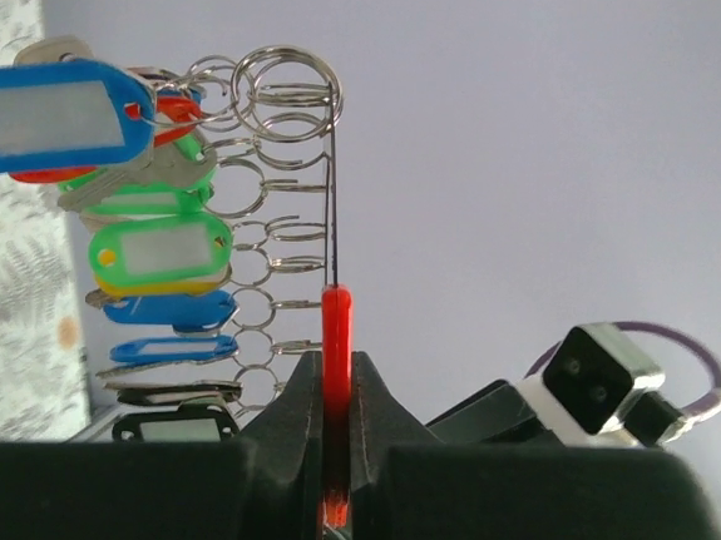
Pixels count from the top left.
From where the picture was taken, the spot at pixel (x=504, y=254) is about 71.7 centimeters away.
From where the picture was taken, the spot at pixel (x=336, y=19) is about 69.1 centimeters away.
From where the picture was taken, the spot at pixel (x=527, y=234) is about 71.3 centimeters away.
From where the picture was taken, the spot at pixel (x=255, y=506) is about 3.9 centimeters away.
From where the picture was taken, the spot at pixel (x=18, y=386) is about 53.3 centimeters away.
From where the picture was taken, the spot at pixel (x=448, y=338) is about 73.0 centimeters away.
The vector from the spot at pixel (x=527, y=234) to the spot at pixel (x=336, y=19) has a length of 37.0 centimeters.
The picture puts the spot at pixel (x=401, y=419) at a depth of 9.3 centimeters.
